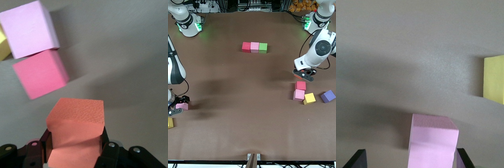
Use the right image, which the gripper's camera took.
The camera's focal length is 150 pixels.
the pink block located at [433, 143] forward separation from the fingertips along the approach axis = 0.032 m.
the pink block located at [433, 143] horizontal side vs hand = Right.
